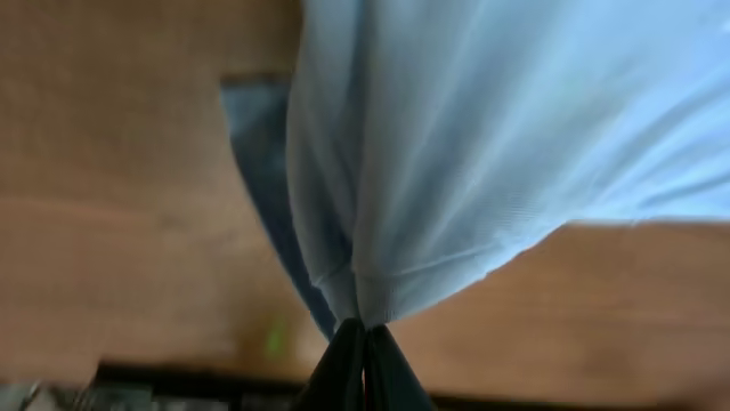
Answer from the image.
Relative to the camera, is the spot at pixel 251,104 farther off than the spot at pixel 711,281? True or false? -> false
How much distance separates the camera from the spot at pixel 386,43? Tell me briefly. -> Roughly 14.7 centimetres.
Range to the spot at pixel 561,307? Tell me briefly. -> About 30.7 centimetres.
Estimate depth: the spot at pixel 416,134. Tell me briefly. -> Roughly 16.8 centimetres.
I want to know how far the spot at pixel 224,362 is from the spot at pixel 561,307. Tell me briefly. -> Somewhere around 30.6 centimetres.
Guess how far the spot at pixel 224,362 is from the lens. Tell me briefly. -> Roughly 34.8 centimetres from the viewpoint.
Would the spot at pixel 258,160 be more than 8.9 centimetres from the camera in this shot? True or false? -> true
distance from the spot at pixel 416,134 to the spot at pixel 386,43? Tell me briefly. -> Around 4.1 centimetres.
